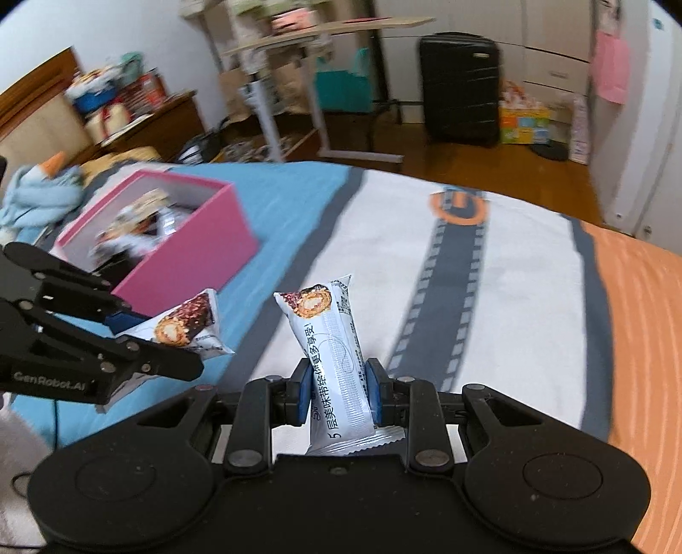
pixel 168,414 further from lens than pixel 330,59
Answer in JSON. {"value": false}
Could you check if pixel 377,210 is closer to the camera than 30 cm? Answer in JSON. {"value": false}
Estimate the camera's range to pixel 546,113. Answer in centimeters. Answer in JSON. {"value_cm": 110.1}
How far into the scene is pixel 448,347, counting from the camera (centimeters)? Answer in JSON. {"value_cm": 26.6}
Which one is closer to the lens, pixel 593,289 or pixel 446,487, in this image? Answer in JSON. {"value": "pixel 446,487"}
